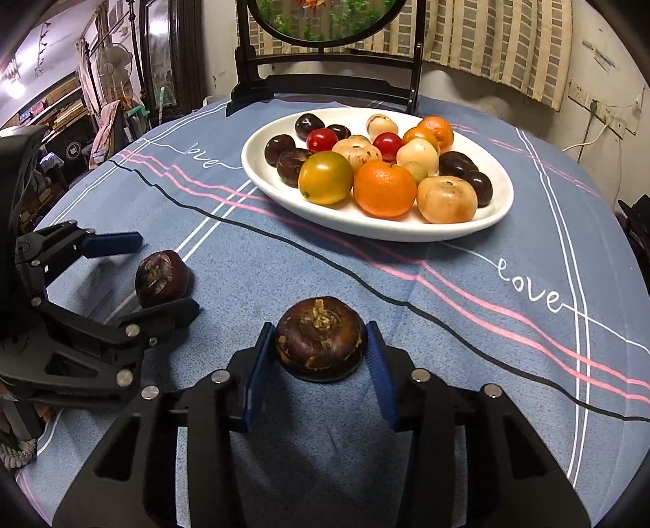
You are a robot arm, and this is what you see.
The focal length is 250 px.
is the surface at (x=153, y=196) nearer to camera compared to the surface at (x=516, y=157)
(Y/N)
Y
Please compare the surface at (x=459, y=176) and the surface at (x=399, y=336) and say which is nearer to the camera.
surface at (x=399, y=336)
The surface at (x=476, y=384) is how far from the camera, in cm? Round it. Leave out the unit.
10
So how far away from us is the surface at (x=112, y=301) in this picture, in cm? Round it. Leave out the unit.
13
